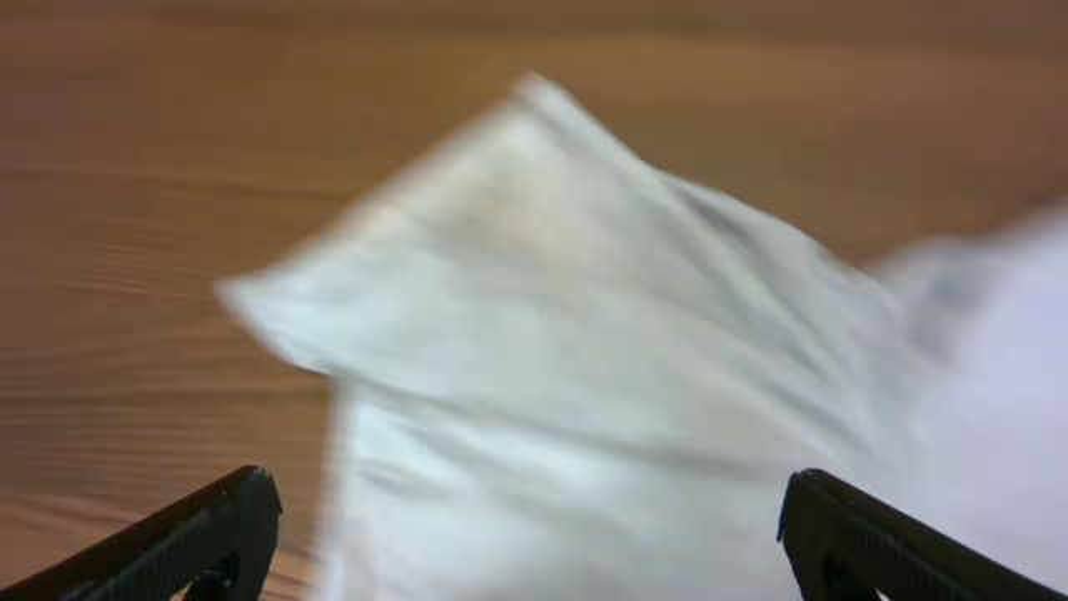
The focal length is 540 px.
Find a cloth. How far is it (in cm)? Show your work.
Position in the image: (603, 349)
Opposite edges: (261, 338), (895, 338)
Apparent size = 895 - 261 = 634 px
Real size ≈ 36.5 cm
Depth = focal length × real size / apparent size = 540 × 36.5 / 634 = 31.1 cm
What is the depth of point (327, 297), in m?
0.338
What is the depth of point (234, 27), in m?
0.456
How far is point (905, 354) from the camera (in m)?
0.288
